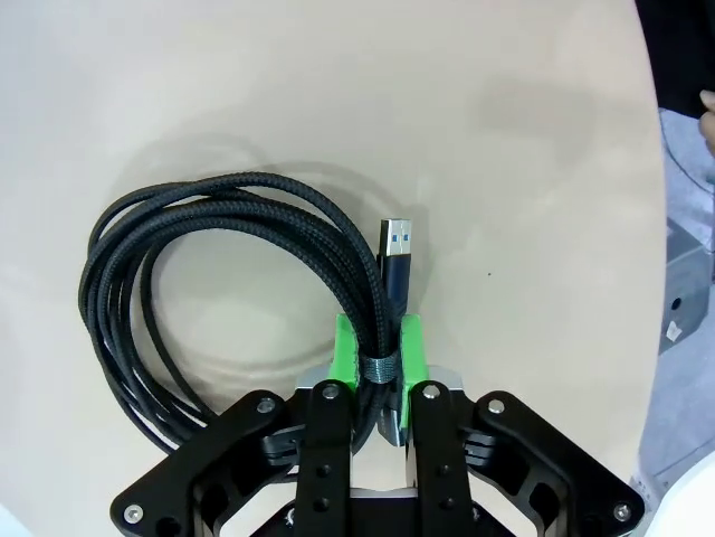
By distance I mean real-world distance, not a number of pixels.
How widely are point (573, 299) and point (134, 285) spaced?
19.8 cm

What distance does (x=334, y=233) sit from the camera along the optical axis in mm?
133

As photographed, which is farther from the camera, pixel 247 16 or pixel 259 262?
pixel 259 262

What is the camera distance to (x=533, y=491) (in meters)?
0.089

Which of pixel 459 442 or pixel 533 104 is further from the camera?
pixel 533 104

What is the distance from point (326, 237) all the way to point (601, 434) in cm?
21.8

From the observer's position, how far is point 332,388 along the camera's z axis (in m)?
0.109

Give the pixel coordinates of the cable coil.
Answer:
(225, 291)

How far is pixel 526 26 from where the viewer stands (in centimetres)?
12.2

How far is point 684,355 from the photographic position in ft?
3.369

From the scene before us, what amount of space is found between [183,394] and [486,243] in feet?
0.515

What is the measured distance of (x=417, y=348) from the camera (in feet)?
0.427

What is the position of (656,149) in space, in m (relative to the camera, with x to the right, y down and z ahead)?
(0.136, -0.059, 0.142)

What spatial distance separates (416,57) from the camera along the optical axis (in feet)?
0.416

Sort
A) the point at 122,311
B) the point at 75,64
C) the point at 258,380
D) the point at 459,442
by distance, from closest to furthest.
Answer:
the point at 459,442 → the point at 75,64 → the point at 122,311 → the point at 258,380

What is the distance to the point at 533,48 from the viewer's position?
12.5cm

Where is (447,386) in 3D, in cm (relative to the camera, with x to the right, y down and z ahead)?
(2.6, 3.2, 11.5)

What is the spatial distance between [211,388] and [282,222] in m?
0.098
